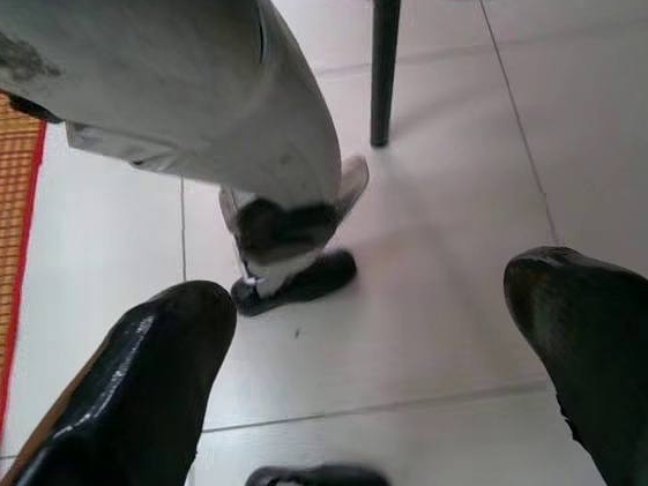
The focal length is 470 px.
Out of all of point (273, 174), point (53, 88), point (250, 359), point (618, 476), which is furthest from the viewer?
point (250, 359)

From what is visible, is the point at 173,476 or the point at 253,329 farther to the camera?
the point at 253,329

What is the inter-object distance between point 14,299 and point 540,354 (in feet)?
2.600

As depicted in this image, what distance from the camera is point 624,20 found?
85.6 cm

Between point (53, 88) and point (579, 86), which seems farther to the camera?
point (579, 86)

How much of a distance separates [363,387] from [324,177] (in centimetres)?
41.3

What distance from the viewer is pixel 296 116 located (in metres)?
0.214

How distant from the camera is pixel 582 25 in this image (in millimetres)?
844

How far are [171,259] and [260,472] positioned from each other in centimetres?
32.2

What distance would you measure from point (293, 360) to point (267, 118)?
48.8 centimetres

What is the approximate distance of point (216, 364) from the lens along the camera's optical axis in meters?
0.098

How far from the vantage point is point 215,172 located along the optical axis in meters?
0.217

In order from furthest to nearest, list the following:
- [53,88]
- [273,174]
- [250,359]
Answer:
[250,359]
[273,174]
[53,88]

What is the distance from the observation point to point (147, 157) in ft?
0.621

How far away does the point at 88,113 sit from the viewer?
0.499ft

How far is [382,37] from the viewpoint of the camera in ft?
1.583

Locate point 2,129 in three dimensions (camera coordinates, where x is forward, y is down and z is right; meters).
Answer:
(0.811, -0.198, -0.562)

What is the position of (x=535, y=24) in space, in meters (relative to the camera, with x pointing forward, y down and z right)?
(0.833, -0.393, 0.380)

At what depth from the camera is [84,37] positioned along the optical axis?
0.408 feet

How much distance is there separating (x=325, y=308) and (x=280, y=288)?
80 mm

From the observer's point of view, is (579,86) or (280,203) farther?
(579,86)

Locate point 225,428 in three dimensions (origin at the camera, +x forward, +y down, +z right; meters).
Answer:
(0.609, 0.243, -0.129)

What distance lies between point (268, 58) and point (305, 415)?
0.532 metres
